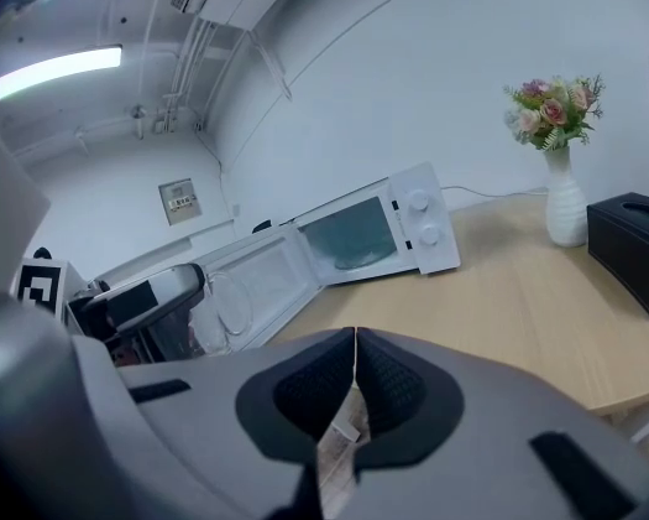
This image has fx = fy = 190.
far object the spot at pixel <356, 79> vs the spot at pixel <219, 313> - The spot at pixel <356, 79>
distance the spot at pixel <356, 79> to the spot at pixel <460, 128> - 75.5 cm
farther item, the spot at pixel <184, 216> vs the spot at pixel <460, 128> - The spot at pixel <184, 216>
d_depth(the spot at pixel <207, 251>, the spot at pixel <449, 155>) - 173.7 cm
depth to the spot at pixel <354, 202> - 45.7 cm
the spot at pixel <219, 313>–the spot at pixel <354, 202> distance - 41.1 cm
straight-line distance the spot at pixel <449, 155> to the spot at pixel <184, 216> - 306.8 cm
